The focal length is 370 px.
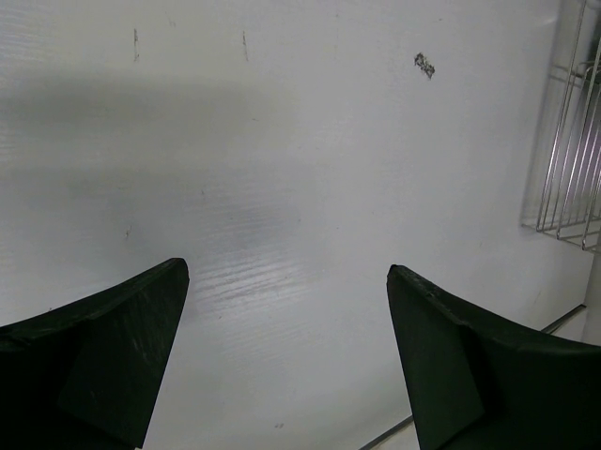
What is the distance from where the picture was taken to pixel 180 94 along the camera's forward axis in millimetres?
211

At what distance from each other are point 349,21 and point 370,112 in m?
0.068

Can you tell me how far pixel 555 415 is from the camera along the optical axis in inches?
2.17

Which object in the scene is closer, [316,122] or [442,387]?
[442,387]

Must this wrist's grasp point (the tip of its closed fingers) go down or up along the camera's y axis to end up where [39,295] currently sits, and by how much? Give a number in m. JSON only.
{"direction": "down", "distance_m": 0.019}

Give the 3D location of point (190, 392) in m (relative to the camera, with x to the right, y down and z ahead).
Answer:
(-0.078, 0.115, 0.257)

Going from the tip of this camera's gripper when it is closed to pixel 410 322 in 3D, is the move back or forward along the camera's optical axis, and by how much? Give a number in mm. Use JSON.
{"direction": "back", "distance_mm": 32}

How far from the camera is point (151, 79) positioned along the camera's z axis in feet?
0.658

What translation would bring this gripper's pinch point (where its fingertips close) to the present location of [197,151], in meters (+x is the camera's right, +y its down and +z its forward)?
(-0.056, -0.063, 0.074)

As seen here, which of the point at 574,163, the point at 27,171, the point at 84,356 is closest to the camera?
the point at 84,356

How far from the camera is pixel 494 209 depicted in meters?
0.444

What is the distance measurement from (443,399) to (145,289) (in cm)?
8.8

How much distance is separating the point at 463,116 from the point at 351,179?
0.159 meters

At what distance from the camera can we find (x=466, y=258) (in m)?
0.431

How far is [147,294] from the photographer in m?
0.113

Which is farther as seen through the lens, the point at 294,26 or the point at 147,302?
the point at 294,26

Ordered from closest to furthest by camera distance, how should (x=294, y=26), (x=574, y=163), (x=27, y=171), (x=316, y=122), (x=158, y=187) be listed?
(x=27, y=171) → (x=158, y=187) → (x=294, y=26) → (x=316, y=122) → (x=574, y=163)

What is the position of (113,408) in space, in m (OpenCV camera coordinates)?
(-0.048, 0.046, 0.094)

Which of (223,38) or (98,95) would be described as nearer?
(98,95)

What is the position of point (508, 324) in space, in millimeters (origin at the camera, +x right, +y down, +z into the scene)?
(49, 23, 85)

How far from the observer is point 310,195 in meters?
0.280

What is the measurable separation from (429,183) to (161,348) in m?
0.305

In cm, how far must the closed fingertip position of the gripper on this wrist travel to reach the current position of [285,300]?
14.4

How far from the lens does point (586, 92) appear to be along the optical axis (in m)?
0.517

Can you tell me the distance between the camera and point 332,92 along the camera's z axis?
27.2cm

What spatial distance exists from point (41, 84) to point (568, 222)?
682mm

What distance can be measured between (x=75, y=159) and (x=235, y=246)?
0.107 m
